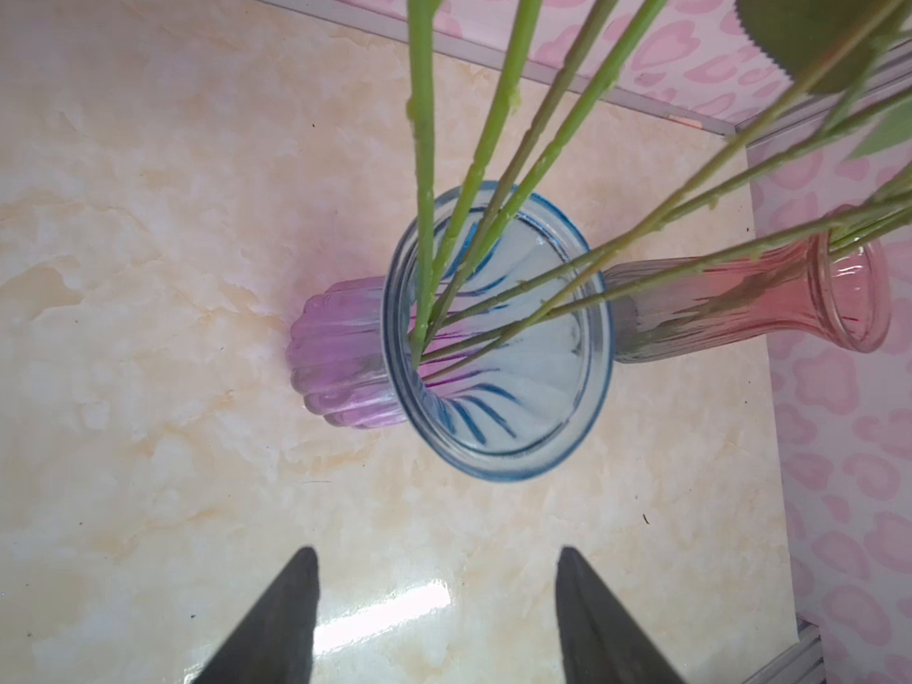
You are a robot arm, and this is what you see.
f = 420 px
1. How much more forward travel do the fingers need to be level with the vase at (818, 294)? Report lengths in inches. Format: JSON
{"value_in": 7.7}
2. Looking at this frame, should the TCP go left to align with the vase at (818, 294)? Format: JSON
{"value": false}
